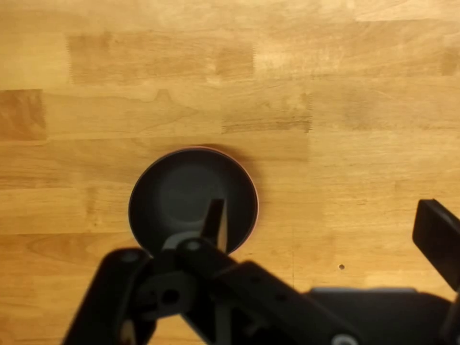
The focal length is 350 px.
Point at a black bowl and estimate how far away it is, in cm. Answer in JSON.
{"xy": [196, 175], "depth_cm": 53.6}
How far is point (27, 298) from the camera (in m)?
0.613
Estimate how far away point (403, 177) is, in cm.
54.0
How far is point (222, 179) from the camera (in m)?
0.530
